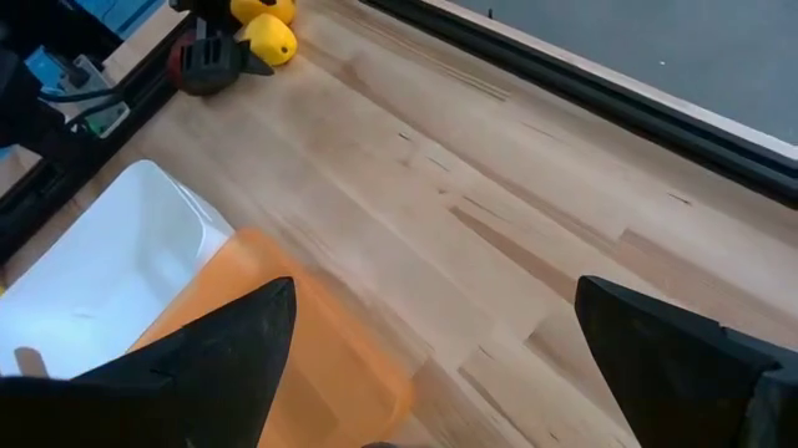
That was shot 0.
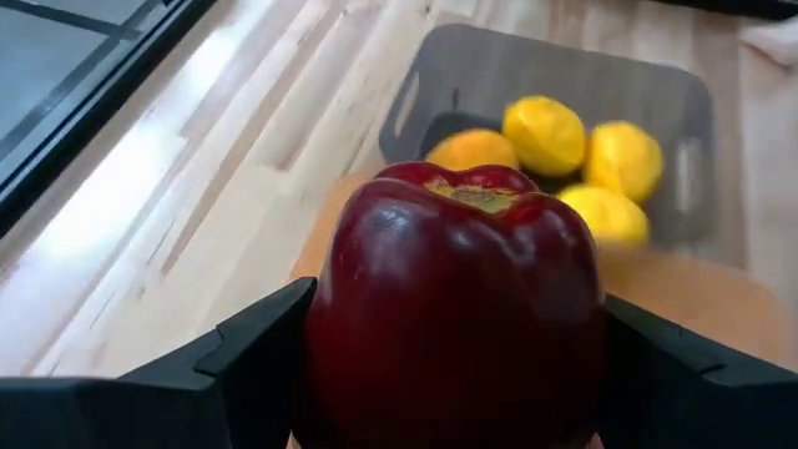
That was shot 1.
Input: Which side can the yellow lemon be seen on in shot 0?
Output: Left
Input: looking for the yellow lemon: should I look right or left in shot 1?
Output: Right
